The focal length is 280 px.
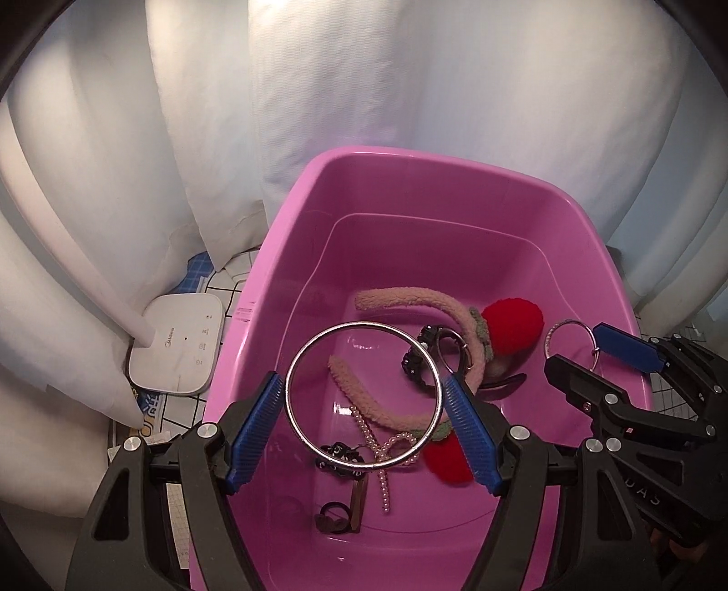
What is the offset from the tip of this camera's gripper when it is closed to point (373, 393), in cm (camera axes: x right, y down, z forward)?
(1.0, 5.9, 15.9)

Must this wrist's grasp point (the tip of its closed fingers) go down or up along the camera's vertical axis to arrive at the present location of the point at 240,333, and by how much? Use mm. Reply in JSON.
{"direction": "up", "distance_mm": 22}

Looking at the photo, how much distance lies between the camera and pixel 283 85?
144 millimetres

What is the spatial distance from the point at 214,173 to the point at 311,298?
18.2 centimetres

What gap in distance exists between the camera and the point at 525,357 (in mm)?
256

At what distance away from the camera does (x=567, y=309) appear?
0.203 meters

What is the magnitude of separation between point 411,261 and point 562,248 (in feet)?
0.530

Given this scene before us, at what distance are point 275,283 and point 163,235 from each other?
279 millimetres

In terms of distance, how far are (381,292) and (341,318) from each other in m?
0.055

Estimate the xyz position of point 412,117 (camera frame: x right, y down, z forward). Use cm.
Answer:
(4.1, -16.3, 19.9)

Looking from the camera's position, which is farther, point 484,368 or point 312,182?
point 484,368

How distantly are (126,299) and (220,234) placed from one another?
0.149m

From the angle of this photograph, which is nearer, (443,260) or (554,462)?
(554,462)

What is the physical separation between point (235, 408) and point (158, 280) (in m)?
0.333

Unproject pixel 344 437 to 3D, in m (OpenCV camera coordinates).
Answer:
(-0.021, 0.135, 0.263)

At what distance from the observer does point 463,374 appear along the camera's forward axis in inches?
9.77

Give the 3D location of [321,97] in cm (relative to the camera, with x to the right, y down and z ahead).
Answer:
(-3.1, -14.9, 15.8)

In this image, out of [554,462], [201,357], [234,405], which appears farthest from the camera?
[201,357]

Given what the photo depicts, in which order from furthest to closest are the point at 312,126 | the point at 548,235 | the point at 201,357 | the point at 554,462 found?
the point at 201,357 → the point at 548,235 → the point at 312,126 → the point at 554,462

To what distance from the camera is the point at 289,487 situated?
167mm

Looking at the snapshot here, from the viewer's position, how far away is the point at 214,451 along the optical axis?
2.53 inches

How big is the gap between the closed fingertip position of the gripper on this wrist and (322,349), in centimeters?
13.4

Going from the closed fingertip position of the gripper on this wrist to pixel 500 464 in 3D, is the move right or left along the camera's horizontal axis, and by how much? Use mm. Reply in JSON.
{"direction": "right", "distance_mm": 39}

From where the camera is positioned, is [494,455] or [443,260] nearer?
[494,455]

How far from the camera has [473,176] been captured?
0.209 meters

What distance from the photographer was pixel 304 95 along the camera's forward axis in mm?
153

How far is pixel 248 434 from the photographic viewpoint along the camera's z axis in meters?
0.075
